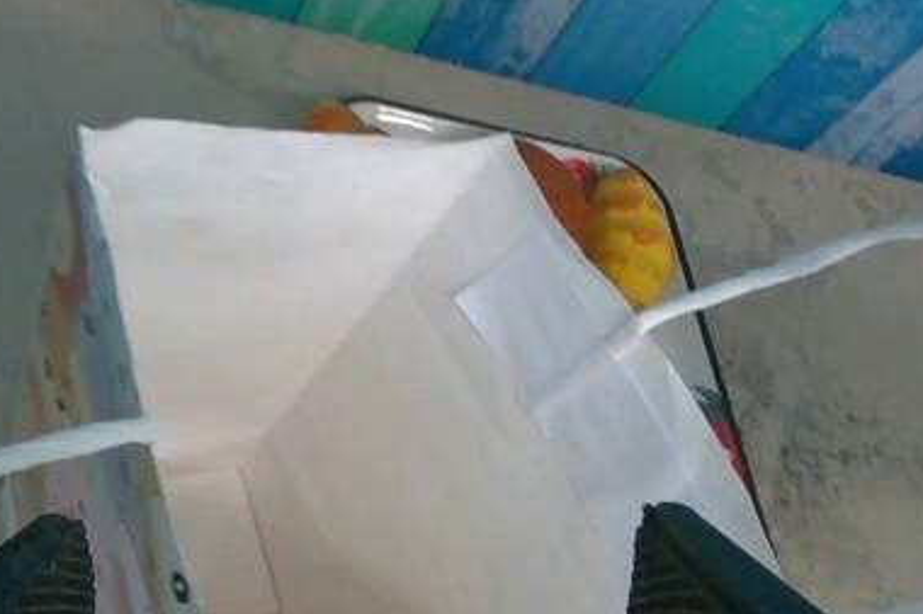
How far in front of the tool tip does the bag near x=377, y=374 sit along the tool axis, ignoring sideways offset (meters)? For the fingertips to be even with the bag near x=377, y=374, the arm must advance 0.196m.
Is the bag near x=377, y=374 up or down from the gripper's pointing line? In the gripper's own frame, the vertical direction toward the bag near x=377, y=374 is down.
